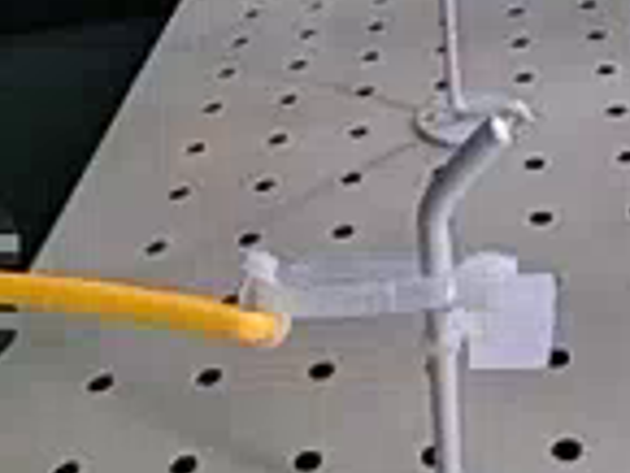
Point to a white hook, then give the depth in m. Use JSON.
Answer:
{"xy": [454, 301], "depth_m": 0.135}

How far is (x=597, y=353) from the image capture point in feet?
0.72

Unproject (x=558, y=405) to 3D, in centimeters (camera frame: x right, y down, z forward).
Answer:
(5.6, 3.9, 21.0)

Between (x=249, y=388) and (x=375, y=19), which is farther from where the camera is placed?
(x=375, y=19)

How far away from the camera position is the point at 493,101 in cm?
32.2

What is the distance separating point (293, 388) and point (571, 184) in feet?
0.36

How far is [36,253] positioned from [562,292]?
0.596 ft

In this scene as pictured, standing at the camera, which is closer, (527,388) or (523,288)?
(523,288)

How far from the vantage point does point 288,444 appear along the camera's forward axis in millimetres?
216

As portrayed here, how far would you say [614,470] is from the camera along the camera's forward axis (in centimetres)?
19.2

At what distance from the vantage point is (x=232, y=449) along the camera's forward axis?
21.8 cm

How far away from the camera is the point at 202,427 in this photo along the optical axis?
0.738 ft

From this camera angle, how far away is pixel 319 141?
1.068 ft

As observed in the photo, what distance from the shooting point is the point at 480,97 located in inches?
12.81

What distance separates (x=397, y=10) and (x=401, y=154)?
0.12 metres

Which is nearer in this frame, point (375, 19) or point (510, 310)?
point (510, 310)

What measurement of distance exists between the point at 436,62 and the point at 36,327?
17.7 centimetres

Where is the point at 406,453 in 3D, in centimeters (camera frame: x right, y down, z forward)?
(2.1, 4.9, 20.7)
